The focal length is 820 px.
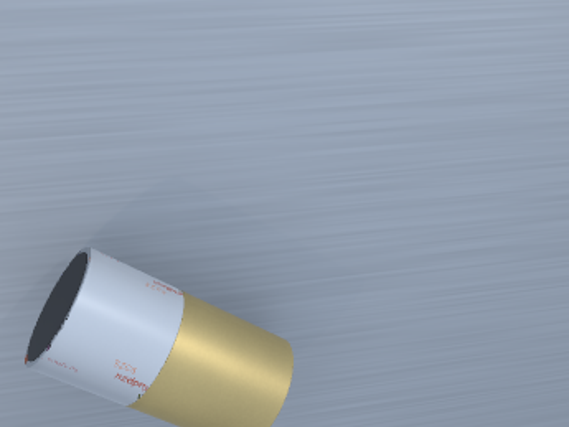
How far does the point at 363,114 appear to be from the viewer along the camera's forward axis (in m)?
0.218

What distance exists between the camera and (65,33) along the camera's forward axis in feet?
0.649

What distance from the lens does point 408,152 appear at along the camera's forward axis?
22.5 centimetres

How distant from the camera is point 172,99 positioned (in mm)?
208

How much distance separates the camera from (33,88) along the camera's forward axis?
202 mm

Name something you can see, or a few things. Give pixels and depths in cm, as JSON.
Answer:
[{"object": "battery", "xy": [160, 351], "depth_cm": 20.3}]

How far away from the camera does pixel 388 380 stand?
259mm

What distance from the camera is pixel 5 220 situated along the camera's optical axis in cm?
21.5

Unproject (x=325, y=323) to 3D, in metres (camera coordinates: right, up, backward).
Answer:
(0.013, -0.033, -0.245)

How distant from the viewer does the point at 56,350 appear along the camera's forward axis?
0.643ft
